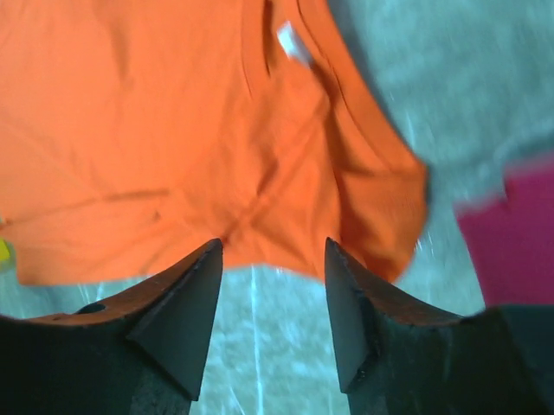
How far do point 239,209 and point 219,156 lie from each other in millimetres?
46

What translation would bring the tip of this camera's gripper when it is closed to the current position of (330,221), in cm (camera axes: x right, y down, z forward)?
(3.5, -0.8, 6.8)

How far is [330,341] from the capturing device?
0.902 ft

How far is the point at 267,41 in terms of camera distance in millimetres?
229

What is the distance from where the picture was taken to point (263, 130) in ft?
0.82

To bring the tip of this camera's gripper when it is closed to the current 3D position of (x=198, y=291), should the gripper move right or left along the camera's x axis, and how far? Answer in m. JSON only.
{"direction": "left", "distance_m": 0.022}

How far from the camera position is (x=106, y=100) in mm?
333

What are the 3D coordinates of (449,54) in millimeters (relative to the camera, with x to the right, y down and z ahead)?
(89, -82, 182)

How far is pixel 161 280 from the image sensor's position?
0.10 m

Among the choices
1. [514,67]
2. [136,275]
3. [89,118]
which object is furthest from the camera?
[136,275]

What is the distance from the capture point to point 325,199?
0.22 m

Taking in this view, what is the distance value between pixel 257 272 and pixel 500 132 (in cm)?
20.4

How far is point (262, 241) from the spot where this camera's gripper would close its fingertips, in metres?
0.11

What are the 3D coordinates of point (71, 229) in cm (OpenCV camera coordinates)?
(-27.5, 3.1, 43.7)

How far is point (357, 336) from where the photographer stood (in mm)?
78

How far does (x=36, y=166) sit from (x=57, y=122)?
91mm

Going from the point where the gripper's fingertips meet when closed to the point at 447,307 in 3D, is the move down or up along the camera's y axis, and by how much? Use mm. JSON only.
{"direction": "down", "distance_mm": 47}

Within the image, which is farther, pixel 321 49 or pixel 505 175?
pixel 321 49

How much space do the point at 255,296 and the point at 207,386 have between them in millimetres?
156

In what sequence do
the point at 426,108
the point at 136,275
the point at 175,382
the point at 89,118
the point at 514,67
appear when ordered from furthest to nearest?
the point at 136,275
the point at 89,118
the point at 426,108
the point at 514,67
the point at 175,382

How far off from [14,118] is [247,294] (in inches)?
15.34

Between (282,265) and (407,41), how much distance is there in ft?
0.57

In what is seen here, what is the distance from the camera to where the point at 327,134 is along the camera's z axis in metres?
0.22

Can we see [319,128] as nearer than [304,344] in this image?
Yes

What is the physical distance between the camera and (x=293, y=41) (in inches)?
8.21

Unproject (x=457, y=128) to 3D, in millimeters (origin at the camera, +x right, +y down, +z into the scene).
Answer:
(97, -43, 189)

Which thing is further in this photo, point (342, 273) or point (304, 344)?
point (304, 344)
